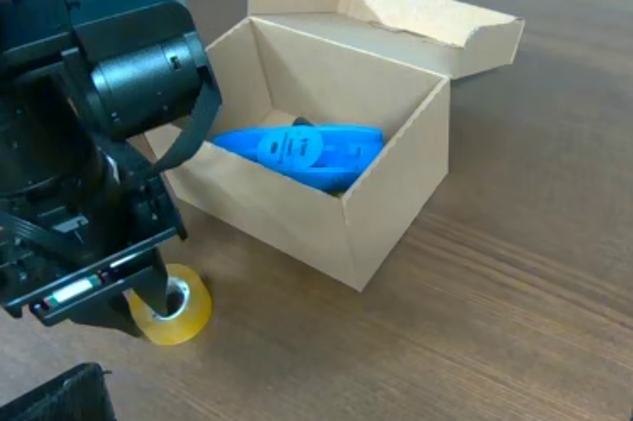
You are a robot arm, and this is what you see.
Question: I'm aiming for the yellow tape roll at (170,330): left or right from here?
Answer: I'd say left.

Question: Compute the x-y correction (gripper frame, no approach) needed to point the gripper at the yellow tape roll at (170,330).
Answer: Move 144 millimetres to the left and 172 millimetres down.

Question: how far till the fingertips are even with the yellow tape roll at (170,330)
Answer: It's 229 millimetres.

